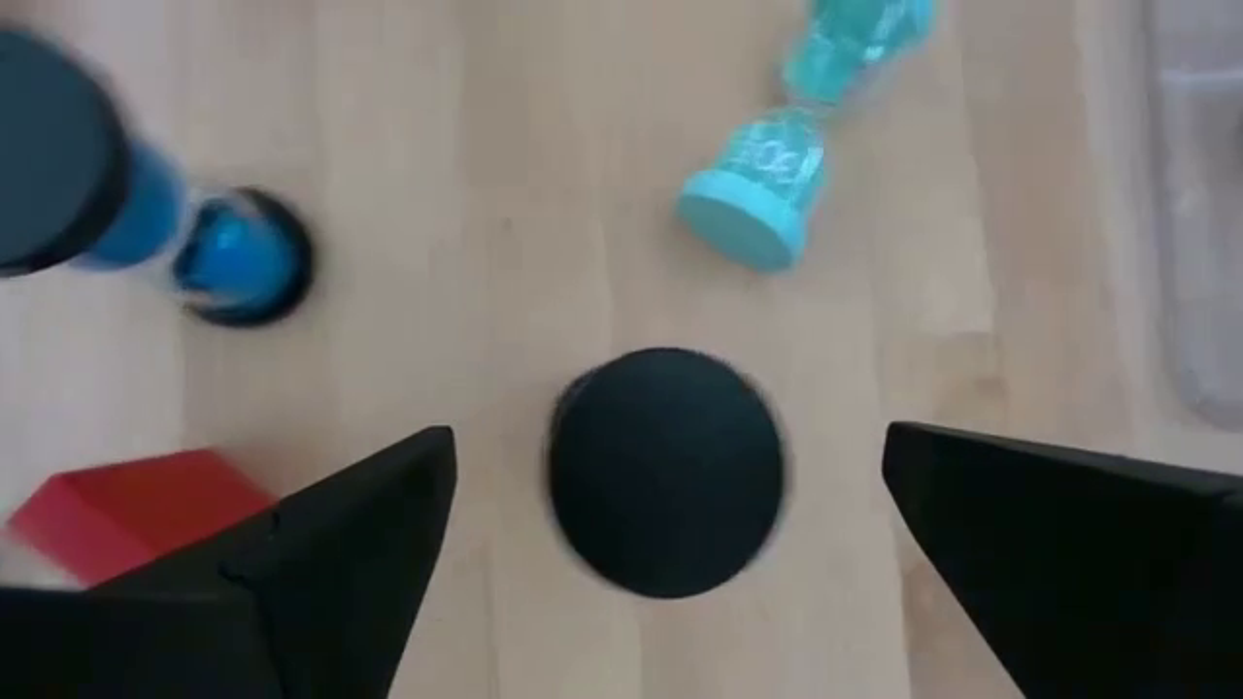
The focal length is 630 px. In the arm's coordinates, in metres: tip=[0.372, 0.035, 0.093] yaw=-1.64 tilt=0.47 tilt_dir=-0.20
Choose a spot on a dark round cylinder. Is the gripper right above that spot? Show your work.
Dark round cylinder: pixel (667, 463)
Spot straight below the gripper: (673, 453)
Gap right in the picture ≈ -0.002 m
Gap up in the picture ≈ -0.001 m
Picture right, in the arm's axes = (cos(yaw), sin(yaw)) = (cos(-1.64), sin(-1.64)) = (-0.069, -0.998)
Picture up, in the arm's axes = (-sin(yaw), cos(yaw)) = (0.998, -0.069)
Move = gap right * picture right + gap up * picture up = -0.002 * (-0.069, -0.998) + (-0.001) * (0.998, -0.069) = (-0.001, 0.002) m
Target = tip + move = (0.372, 0.035) + (-0.001, 0.002) = (0.371, 0.037) m
Length of the move = sqrt((-0.001)^2 + 0.002^2) = 0.002 m
Lined up (within 0.02 m)? 0.002 < 0.02, so yes
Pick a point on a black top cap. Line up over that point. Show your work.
Black top cap: pixel (63, 133)
Spot straight below the gripper: (673, 453)
Gap right in the picture ≈ -0.110 m
Gap up in the picture ≈ 0.057 m
Picture right, in the arm's axes = (cos(yaw), sin(yaw)) = (cos(-1.64), sin(-1.64)) = (-0.069, -0.998)
Picture up, in the arm's axes = (-sin(yaw), cos(yaw)) = (0.998, -0.069)
Move = gap right * picture right + gap up * picture up = -0.110 * (-0.069, -0.998) + 0.057 * (0.998, -0.069) = (0.064, 0.106) m
Target = tip + move = (0.372, 0.035) + (0.064, 0.106) = (0.436, 0.141) m
Length of the move = sqrt(0.064^2 + 0.106^2) = 0.124 m
Already lined up (within 0.02 m)? 0.124 >= 0.02, so no
